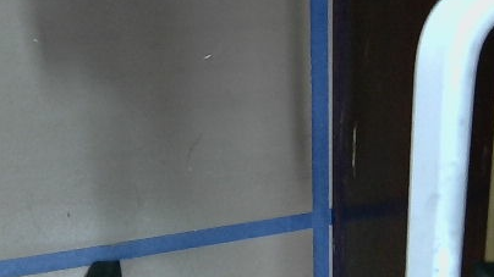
- the thin white handle at 457,25 left/right of gripper: Right
- range to the thin white handle at 457,25: 13.3 centimeters
- the thin white handle at 457,25 offset above or below gripper aim (wrist camera): Up by 5.8 centimeters
